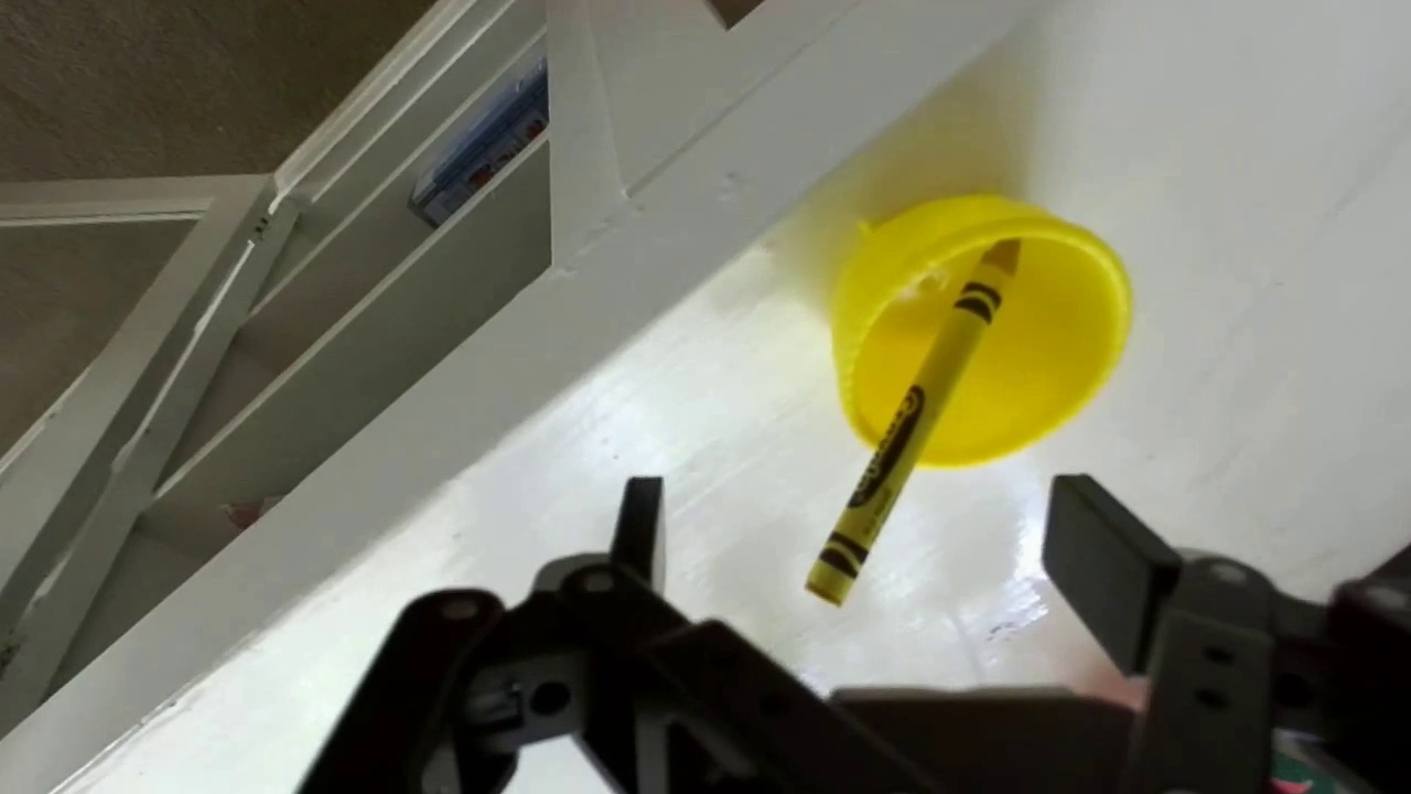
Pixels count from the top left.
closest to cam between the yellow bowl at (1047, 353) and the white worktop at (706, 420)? The yellow bowl is closer to the camera.
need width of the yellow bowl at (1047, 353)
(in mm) Close to 57 millimetres.
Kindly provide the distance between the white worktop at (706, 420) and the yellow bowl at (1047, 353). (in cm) 8.0 centimetres or so.
